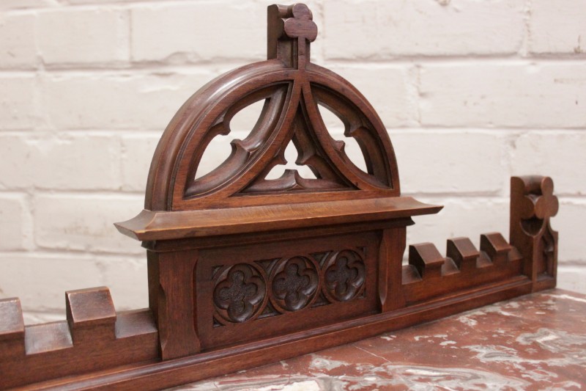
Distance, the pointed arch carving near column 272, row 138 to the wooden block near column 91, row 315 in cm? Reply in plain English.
The distance is about 30 centimetres.
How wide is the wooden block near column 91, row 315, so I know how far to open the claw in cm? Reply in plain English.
I'd say 5 centimetres.
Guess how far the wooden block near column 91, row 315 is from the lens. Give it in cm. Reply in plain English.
I'd say 95 centimetres.
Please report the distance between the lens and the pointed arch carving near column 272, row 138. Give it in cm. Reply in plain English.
Depth: 107 centimetres.
